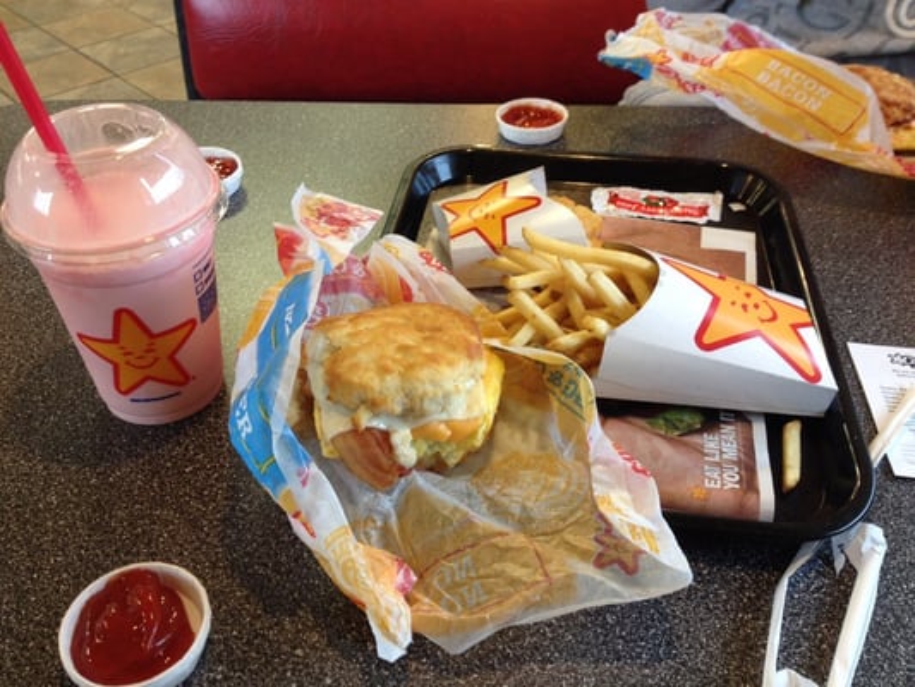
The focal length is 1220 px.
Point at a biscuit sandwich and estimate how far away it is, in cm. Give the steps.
Location: (400, 389)
Edges: (311, 392), (500, 385)
Span in pixels = √((500 − 311)² + (392 − 385)²) = 189 px
Physical span ≈ 10.0 cm
Distance = focal length × physical span / span in pixels = 1220 × 10.0 / 189 = 64.6 cm
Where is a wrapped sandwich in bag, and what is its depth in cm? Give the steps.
Location: (466, 512)
Edges: (249, 323), (627, 601)
Span in pixels = √((627 − 249)² + (601 − 323)²) = 469 px
Physical span ≈ 24.0 cm
Distance = focal length × physical span / span in pixels = 1220 × 24.0 / 469 = 62.4 cm
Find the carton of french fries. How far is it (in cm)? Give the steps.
Location: (658, 323)
Edges: (452, 258), (833, 382)
Span in pixels = √((833 − 452)² + (382 − 258)²) = 401 px
Physical span ≈ 22.9 cm
Distance = focal length × physical span / span in pixels = 1220 × 22.9 / 401 = 69.7 cm
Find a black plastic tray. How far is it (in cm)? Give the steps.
Location: (778, 268)
Edges: (448, 148), (871, 474)
Span in pixels = √((871 − 448)² + (474 − 148)²) = 534 px
Physical span ≈ 37.8 cm
Distance = focal length × physical span / span in pixels = 1220 × 37.8 / 534 = 86.4 cm
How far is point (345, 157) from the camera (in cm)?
96.6
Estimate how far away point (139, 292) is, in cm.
63.5
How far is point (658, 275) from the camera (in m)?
0.714
